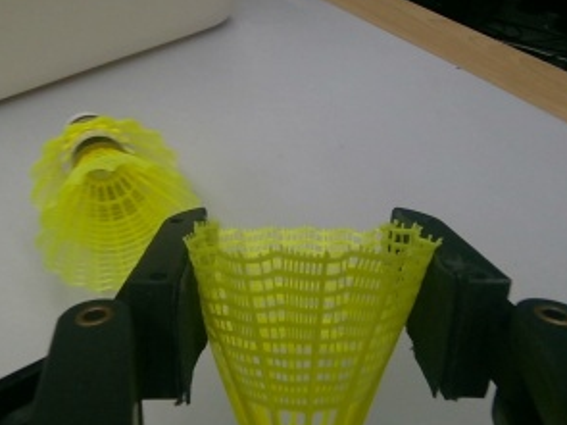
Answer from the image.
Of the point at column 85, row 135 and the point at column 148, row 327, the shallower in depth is the point at column 148, row 327.
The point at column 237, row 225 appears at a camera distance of 0.211 m.
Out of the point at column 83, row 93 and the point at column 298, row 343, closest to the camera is the point at column 298, row 343.
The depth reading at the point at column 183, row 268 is 0.077 m.
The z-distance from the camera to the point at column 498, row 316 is 0.073 m.
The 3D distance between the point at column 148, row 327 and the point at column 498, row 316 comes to 0.060 m.
